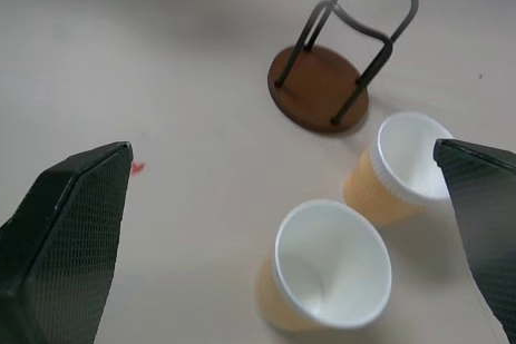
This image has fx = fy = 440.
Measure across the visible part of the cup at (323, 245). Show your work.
Real size ≈ 7.4 cm
Endpoints: (323, 199), (323, 327)
Apparent size = 327 - 199 = 128 px
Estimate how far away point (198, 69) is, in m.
0.42
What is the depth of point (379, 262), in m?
0.27
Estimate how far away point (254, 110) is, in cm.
41.1
